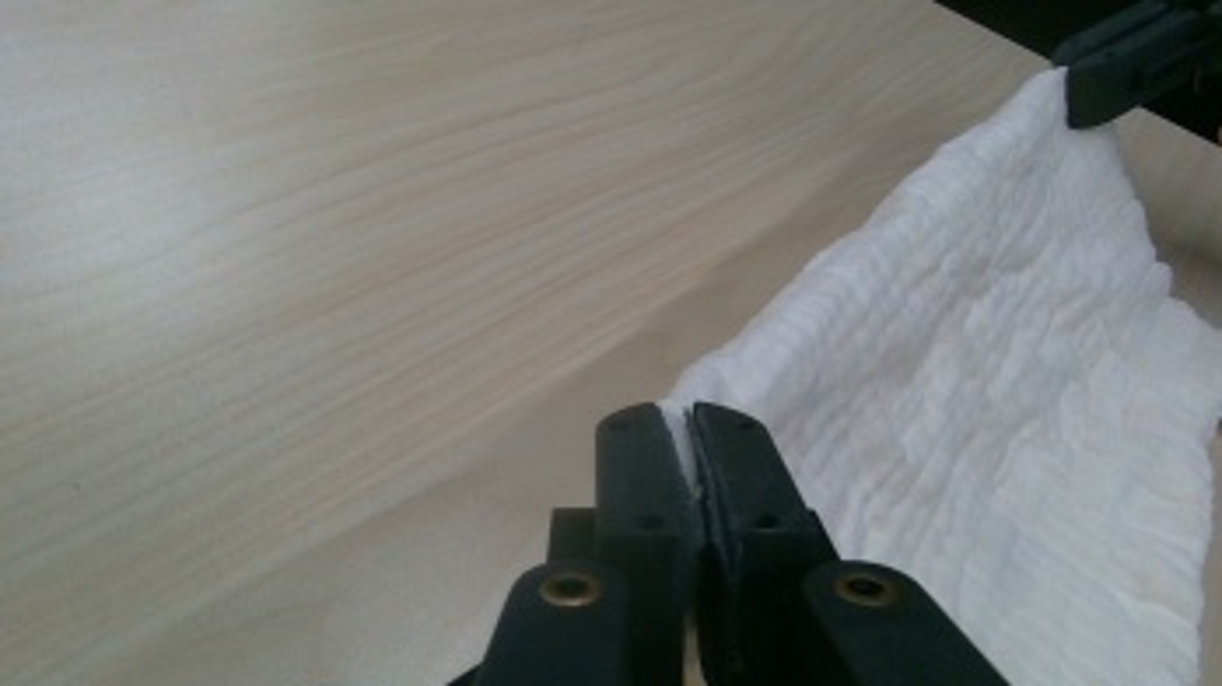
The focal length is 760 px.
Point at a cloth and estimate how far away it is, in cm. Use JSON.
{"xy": [982, 376], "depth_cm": 23.3}
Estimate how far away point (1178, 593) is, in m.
0.21
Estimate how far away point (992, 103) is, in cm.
42.2
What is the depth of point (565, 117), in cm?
29.7
